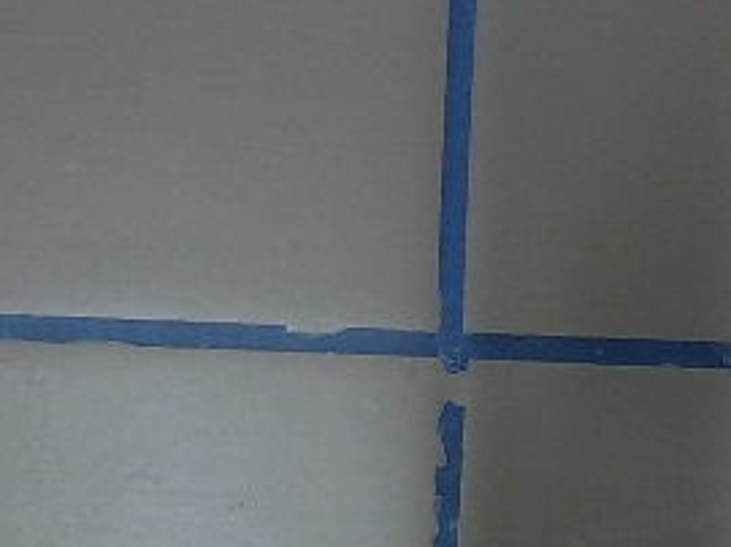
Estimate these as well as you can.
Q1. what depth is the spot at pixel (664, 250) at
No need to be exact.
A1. ~47 centimeters

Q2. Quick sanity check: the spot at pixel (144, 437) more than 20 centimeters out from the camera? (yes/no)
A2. yes

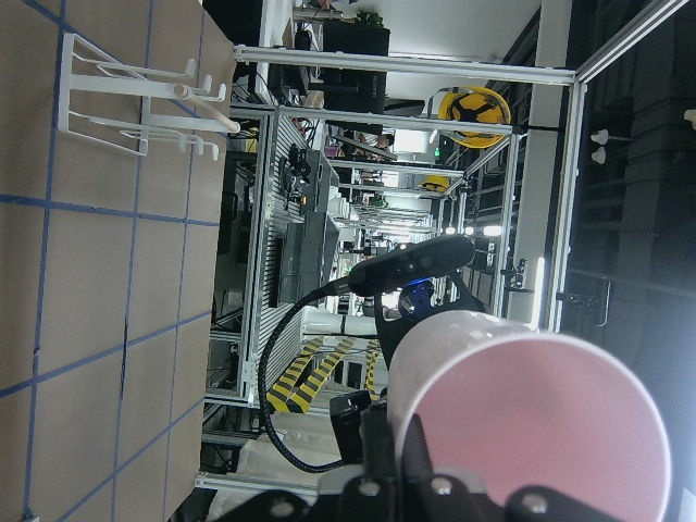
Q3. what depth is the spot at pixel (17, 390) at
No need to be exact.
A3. ~65 centimeters

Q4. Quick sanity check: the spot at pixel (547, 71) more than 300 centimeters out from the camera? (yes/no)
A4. no

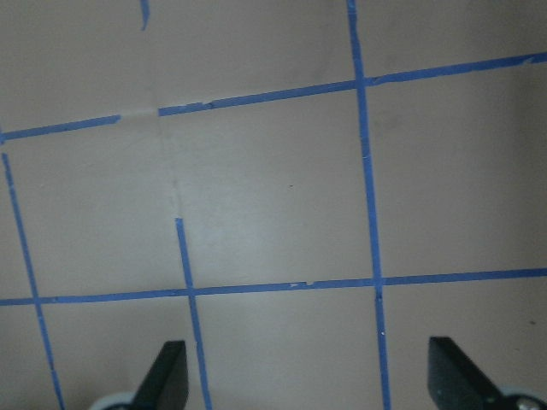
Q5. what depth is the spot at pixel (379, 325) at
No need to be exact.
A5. ~50 centimeters

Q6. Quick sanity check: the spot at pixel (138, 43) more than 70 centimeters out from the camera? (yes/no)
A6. no

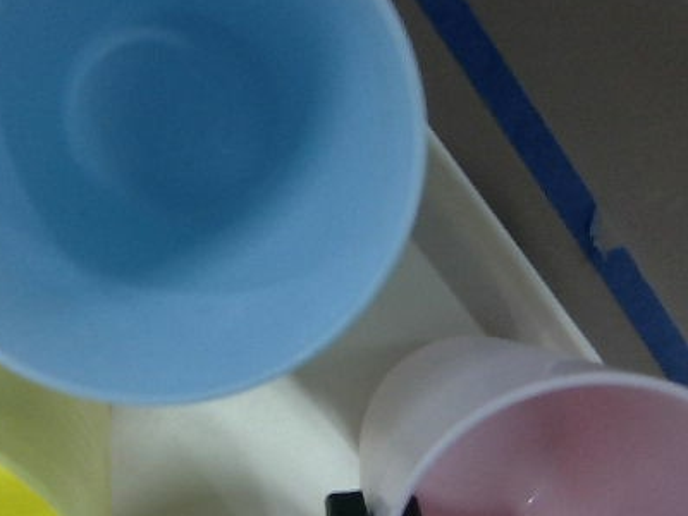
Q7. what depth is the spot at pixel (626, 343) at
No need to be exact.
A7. ~23 centimeters

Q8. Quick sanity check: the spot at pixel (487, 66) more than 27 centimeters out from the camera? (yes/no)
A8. no

